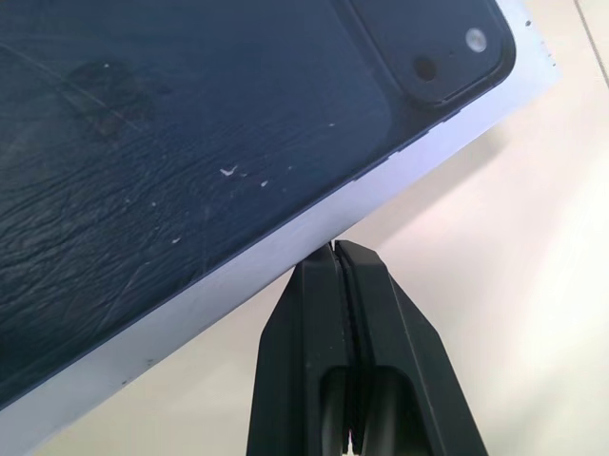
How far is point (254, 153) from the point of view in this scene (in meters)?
0.09

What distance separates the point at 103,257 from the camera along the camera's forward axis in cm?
7.8

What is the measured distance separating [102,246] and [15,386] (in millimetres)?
33

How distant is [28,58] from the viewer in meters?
0.08

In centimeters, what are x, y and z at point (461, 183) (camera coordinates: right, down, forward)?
(6.8, -1.8, 15.7)

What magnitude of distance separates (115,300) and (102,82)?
47 mm

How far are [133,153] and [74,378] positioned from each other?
47mm

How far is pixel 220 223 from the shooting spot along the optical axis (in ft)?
0.28

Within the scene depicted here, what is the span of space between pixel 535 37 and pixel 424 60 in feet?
0.12

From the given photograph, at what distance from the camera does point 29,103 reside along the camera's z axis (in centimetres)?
7.6

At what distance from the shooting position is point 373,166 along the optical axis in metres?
0.09

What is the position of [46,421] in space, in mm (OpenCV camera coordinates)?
(-48, 37, 71)

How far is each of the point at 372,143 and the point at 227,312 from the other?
0.06 metres

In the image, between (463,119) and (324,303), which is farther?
(463,119)

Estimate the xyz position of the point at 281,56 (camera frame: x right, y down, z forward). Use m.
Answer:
(-0.005, -0.043, 0.094)

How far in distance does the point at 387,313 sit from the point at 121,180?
0.06 meters

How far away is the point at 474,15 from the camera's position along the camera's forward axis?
10.6 centimetres

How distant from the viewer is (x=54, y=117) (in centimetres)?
7.8

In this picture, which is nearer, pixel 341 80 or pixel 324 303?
pixel 324 303

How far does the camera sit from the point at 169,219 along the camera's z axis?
83mm
